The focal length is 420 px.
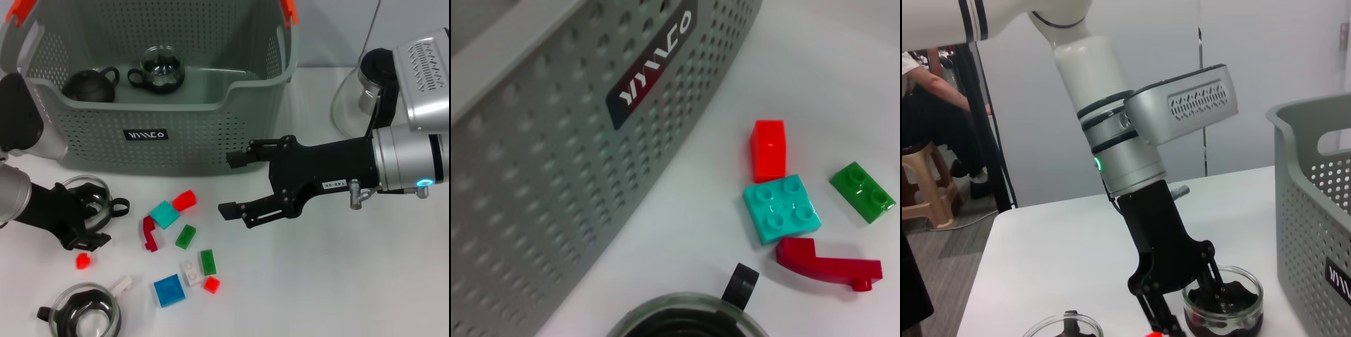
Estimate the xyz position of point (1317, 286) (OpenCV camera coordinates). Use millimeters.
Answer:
(153, 95, 353)

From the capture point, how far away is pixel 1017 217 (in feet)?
2.240

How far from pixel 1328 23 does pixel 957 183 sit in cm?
241.9

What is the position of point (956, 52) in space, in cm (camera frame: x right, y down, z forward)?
(-38.3, -26.0, 94.4)

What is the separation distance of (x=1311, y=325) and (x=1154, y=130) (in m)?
0.226

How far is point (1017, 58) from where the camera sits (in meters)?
0.745

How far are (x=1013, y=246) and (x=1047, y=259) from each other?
7.1 cm

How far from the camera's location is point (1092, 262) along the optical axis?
0.546 metres

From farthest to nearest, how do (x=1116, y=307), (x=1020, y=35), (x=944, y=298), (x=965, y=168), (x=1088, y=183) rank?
1. (x=965, y=168)
2. (x=944, y=298)
3. (x=1088, y=183)
4. (x=1020, y=35)
5. (x=1116, y=307)

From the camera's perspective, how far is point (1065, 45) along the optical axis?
1.165 feet

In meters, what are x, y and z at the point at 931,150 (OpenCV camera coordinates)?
(-1.015, -0.102, 2.189)

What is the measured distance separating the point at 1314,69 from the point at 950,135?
1892 mm

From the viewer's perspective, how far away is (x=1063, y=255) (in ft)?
1.865

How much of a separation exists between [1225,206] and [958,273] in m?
1.555

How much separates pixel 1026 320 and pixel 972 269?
1525 millimetres

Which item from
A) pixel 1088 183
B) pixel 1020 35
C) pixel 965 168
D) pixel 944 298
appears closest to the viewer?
pixel 1020 35

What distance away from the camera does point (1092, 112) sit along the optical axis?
0.349 m

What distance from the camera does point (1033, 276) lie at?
21.13 inches

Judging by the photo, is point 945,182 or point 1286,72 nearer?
point 1286,72

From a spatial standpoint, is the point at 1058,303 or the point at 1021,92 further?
the point at 1021,92

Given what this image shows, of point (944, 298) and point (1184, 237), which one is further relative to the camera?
point (944, 298)

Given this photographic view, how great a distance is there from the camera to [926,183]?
2.100 metres

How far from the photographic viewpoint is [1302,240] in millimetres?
367
